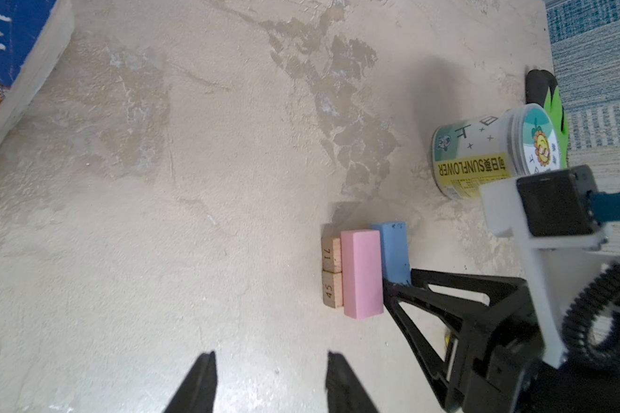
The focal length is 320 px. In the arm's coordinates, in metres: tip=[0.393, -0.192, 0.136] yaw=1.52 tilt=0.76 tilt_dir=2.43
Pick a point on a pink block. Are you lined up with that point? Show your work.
Pink block: pixel (360, 243)
Spot straight below the gripper: (171, 269)
Offset right in the image ~ 0.136 m
Offset up in the image ~ 0.009 m
Image right, in the arm's axes = (cos(yaw), sin(yaw)) = (cos(1.52), sin(1.52)) = (0.051, 0.999)
Image up, in the arm's axes = (-sin(yaw), cos(yaw)) = (-0.999, 0.051)
Move = offset right * image right + offset up * image up = 0.136 * (0.051, 0.999) + 0.009 * (-0.999, 0.051) = (-0.002, 0.136) m
New position = tip + move = (0.393, -0.192) + (-0.002, 0.136) = (0.391, -0.056) m
Distance to move = sqrt((-0.002)**2 + 0.136**2) = 0.136 m
Lined up (within 0.02 m)? 0.136 >= 0.02, so no
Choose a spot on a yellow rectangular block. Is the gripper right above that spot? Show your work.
Yellow rectangular block: pixel (332, 280)
Spot straight below the gripper: (171, 269)
Offset right in the image ~ 0.121 m
Offset up in the image ~ -0.019 m
Image right, in the arm's axes = (cos(yaw), sin(yaw)) = (cos(1.52), sin(1.52)) = (0.051, 0.999)
Image up, in the arm's axes = (-sin(yaw), cos(yaw)) = (-0.999, 0.051)
Move = offset right * image right + offset up * image up = 0.121 * (0.051, 0.999) + (-0.019) * (-0.999, 0.051) = (0.025, 0.120) m
New position = tip + move = (0.393, -0.192) + (0.025, 0.120) = (0.418, -0.072) m
Distance to move = sqrt(0.025**2 + 0.120**2) = 0.123 m
Lined up (within 0.02 m)? 0.123 >= 0.02, so no
